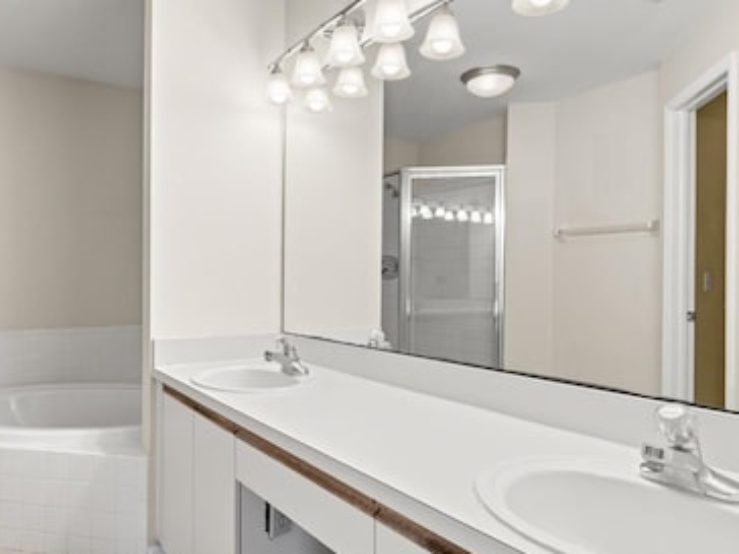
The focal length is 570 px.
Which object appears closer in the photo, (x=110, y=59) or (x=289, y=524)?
(x=289, y=524)

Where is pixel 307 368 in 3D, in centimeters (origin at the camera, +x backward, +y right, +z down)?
(-195, -22, 32)

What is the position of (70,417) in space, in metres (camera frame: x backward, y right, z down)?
(-2.94, -1.62, 0.76)

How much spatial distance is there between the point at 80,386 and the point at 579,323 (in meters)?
2.76

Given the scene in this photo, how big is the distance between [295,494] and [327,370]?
89 centimetres

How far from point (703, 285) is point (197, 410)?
1294mm

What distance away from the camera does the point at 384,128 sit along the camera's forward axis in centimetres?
184

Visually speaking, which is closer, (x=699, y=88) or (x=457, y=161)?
(x=699, y=88)

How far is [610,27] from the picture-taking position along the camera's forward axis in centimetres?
122

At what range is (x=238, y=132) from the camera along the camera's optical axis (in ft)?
7.34

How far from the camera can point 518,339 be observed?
1.37m

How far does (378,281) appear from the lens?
1871 millimetres

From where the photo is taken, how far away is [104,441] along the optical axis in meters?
2.16

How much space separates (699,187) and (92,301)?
10.5ft

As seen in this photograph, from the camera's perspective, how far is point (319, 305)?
84.8 inches

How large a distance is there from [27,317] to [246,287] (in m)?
1.70

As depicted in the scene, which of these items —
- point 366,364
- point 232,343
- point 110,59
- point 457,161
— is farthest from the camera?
point 110,59

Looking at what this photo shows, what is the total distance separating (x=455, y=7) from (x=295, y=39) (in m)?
0.94

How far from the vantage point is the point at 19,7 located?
2.41m

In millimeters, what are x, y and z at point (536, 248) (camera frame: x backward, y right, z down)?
(-1344, 383, -64)

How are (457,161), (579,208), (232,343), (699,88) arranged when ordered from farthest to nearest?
(232,343) → (457,161) → (579,208) → (699,88)

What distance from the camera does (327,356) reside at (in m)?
2.05

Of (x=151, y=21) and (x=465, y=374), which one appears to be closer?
(x=465, y=374)
